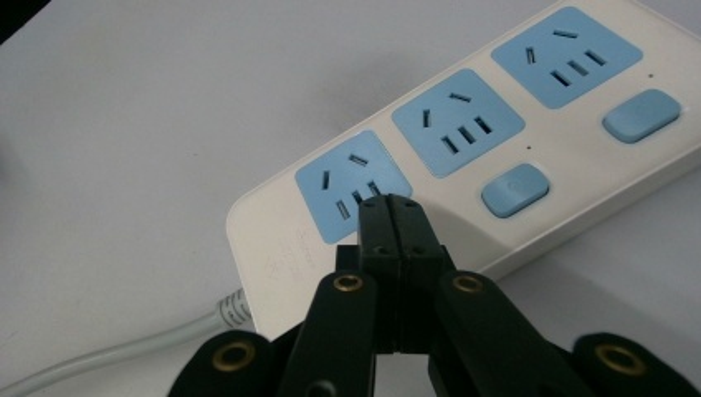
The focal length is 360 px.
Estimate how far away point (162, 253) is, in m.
0.179
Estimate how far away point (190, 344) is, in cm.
15.3
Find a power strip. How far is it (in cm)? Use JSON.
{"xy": [496, 157], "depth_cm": 11.0}
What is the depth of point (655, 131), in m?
0.100
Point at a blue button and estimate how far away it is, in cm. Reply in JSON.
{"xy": [515, 189], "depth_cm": 10.3}
